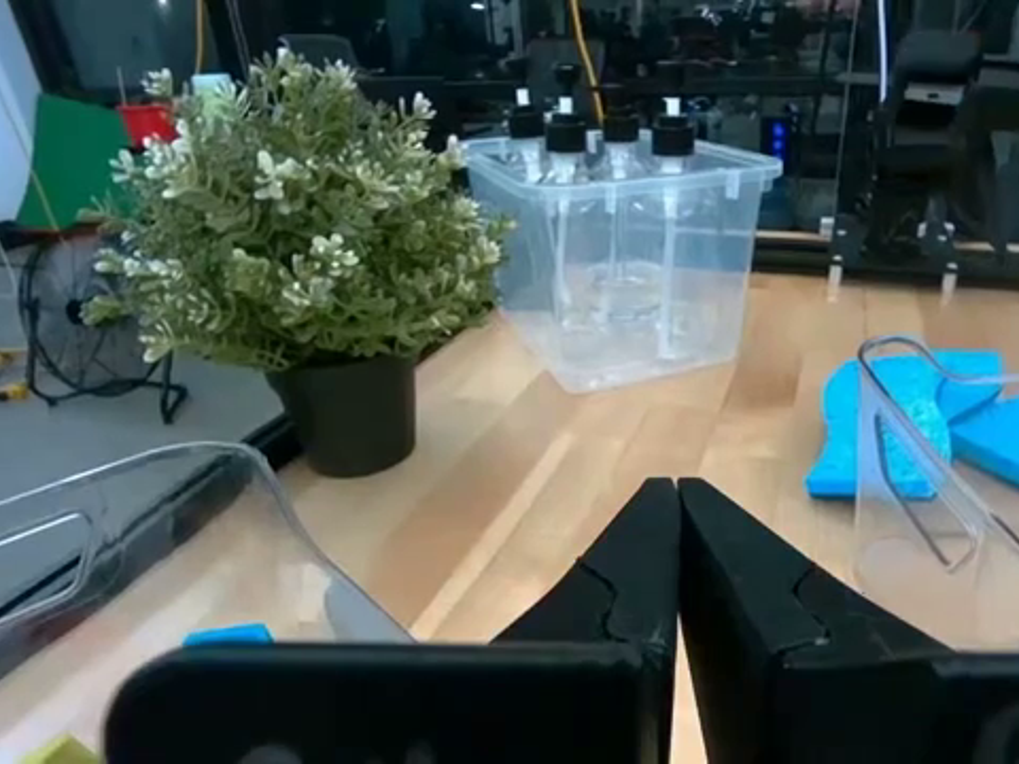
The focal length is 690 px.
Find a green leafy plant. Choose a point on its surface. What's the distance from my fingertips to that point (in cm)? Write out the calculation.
Where the fingertips would meet: pixel (677, 510), depth ≈ 11.0 cm
Green leafy plant: pixel (302, 255), depth ≈ 30.0 cm
Ahead = object depth − fingertip depth = 30.0 − 11.0 = 19.0 cm
Right of the fingertips ≈ -14.6 cm
Down from the fingertips ≈ -7.8 cm
Distance = √(ahead² + right² + down²) = √(19.0² + (-14.6)² + (-7.8)²) = 25.2 cm
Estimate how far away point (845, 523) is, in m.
0.35
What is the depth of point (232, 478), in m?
0.38
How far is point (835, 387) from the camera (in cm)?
41.9
